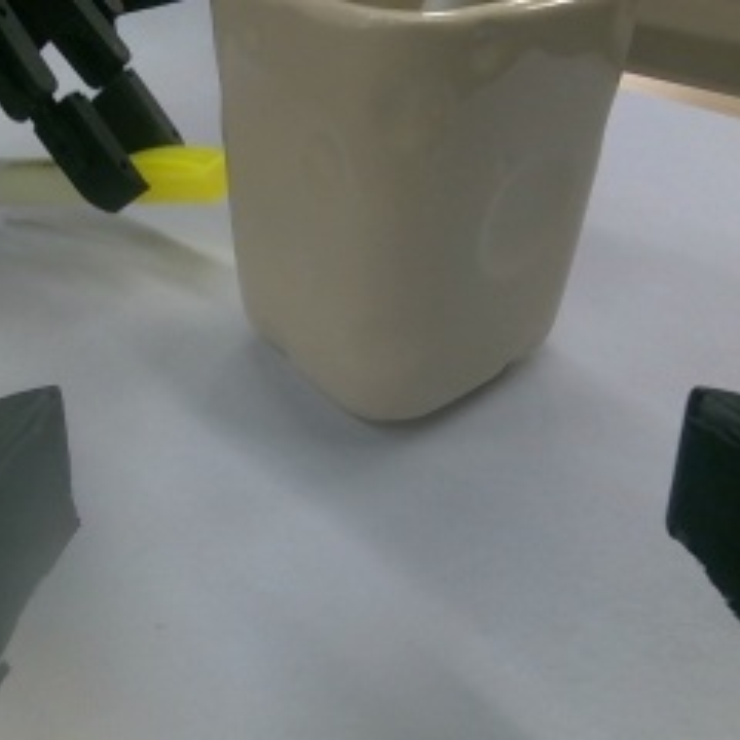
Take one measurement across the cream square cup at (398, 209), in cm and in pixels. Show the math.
Real size ≈ 9.3 cm
Edge pixels: (232, 209), (584, 209)
Size in the image = 584 − 232 = 352 px
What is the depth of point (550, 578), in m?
0.15
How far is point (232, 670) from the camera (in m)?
0.14
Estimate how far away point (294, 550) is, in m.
0.16
